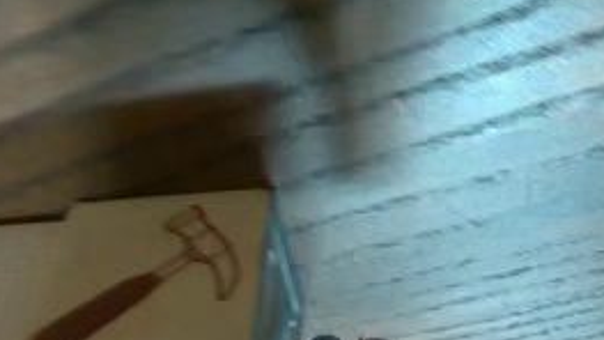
The end block at (x=159, y=297) appears at a camera distance of 10 cm.
In this image, the depth of the spot at pixel (x=24, y=212) is roughly 12 cm.
Between the spot at pixel (x=508, y=331) and the spot at pixel (x=432, y=189), the greater distance from the camera belongs to the spot at pixel (x=508, y=331).
The spot at pixel (x=210, y=306) is at a depth of 9 cm.
In camera coordinates, the spot at pixel (x=109, y=33) has a depth of 9 cm.
